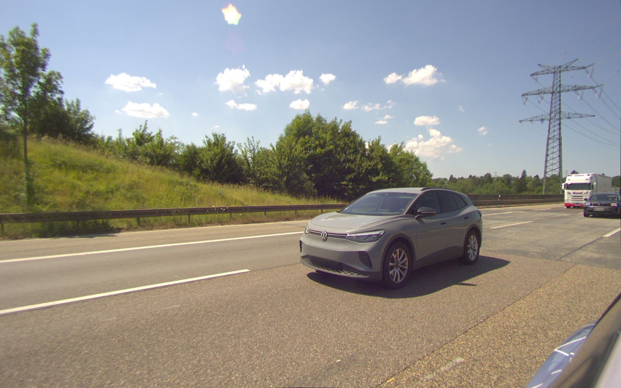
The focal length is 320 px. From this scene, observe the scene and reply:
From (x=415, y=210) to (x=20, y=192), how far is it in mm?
15985

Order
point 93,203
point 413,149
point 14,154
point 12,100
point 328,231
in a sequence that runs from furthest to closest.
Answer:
point 413,149 > point 14,154 > point 93,203 > point 12,100 > point 328,231

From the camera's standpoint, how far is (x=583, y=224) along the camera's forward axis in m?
14.8

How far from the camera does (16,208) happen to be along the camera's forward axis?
41.0 ft

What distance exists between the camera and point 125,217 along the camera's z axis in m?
14.0

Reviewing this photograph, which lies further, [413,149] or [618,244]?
[413,149]

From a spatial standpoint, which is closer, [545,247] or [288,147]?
[545,247]

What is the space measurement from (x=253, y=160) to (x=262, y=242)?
20.8 m

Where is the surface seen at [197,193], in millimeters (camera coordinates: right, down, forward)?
(-6329, 173, 18605)

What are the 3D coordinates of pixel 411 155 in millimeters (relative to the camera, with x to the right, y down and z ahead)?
(11587, -3692, 35355)

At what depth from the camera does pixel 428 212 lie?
561cm

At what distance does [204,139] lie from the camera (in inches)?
1134

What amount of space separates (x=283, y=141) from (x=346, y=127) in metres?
7.01

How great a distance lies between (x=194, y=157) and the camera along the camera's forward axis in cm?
2725

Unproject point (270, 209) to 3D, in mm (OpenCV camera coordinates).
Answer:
(-1874, 952, 16801)

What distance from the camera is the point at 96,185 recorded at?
15.7 meters

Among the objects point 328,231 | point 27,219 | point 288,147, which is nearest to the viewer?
point 328,231

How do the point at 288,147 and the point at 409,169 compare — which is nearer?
the point at 288,147

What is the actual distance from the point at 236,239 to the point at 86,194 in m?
9.58

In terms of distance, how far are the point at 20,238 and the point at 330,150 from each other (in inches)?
967

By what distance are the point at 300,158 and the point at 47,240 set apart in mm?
20339

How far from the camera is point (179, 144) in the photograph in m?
29.5

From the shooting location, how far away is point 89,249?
816cm
